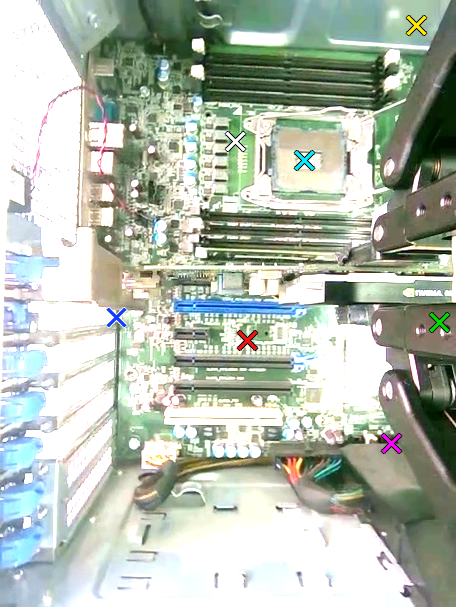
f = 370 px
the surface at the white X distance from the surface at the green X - 251mm
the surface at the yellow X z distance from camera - 269mm
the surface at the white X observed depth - 289mm
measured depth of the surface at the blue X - 281mm
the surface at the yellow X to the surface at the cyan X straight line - 122mm
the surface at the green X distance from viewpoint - 78mm
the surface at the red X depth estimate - 287mm
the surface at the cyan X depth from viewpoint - 290mm
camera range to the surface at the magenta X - 288mm
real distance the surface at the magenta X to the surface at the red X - 138mm
